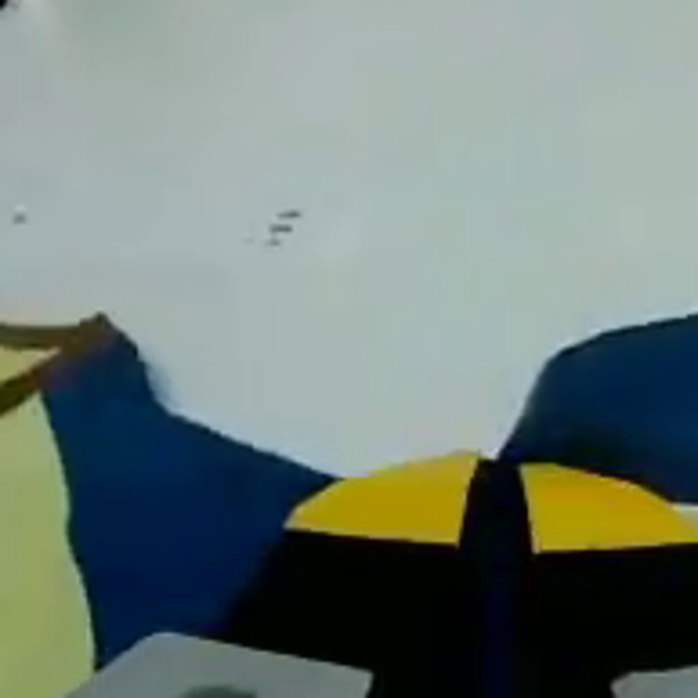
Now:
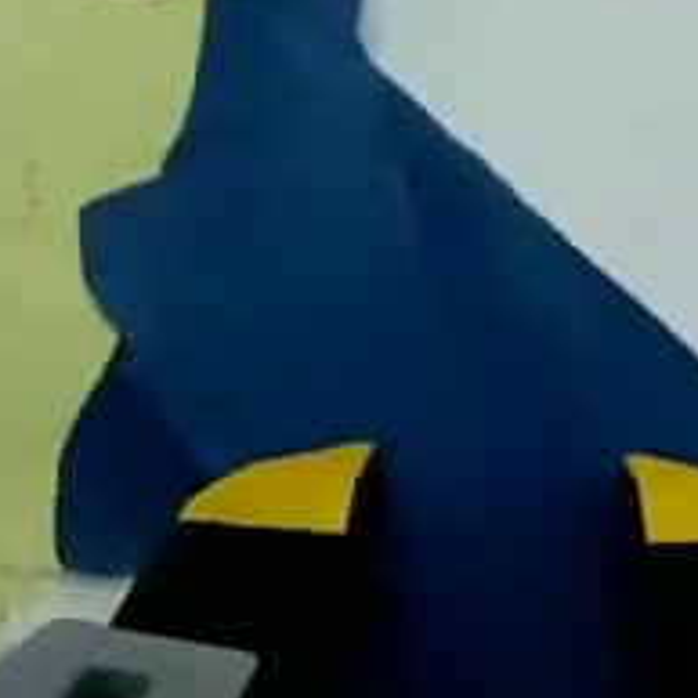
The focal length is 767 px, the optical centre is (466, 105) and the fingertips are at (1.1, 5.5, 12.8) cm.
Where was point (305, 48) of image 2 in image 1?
[126, 432]
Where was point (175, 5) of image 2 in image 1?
[24, 420]
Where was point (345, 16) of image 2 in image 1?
[146, 390]
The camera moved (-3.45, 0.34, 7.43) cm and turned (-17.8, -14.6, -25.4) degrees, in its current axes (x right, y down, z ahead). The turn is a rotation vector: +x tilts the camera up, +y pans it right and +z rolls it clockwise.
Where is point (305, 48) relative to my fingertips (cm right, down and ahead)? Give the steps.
In image 1: (126, 432)
Lens distortion: too large to triangulate
Estimated depth ≈ 25.1 cm
Right of the camera = (x - centre x) × depth / focal length = (305 - 466) × 25.1 / 767 = -5.3 cm
Down from the camera = (y - centre y) × depth / focal length = (48 - 105) × 25.1 / 767 = -1.9 cm
From the fingertips = (right, down, depth) - fingertips = (-5.3, -1.9, 25.1) - (1.1, 5.5, 12.8) = (-6.4, -7.4, 12.3) cm
Between the fingers? no
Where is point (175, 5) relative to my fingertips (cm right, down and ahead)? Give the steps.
In image 1: (24, 420)
Lens distortion: too large to triangulate
Estimated depth ≈ 28.1 cm
Right of the camera ≈ -11.3 cm
Down from the camera ≈ -3.9 cm
From the fingertips = (right, down, depth) - fingertips = (-11.3, -3.9, 28.1) - (1.1, 5.5, 12.8) = (-12.4, -9.4, 15.3) cm
Between the fingers? no
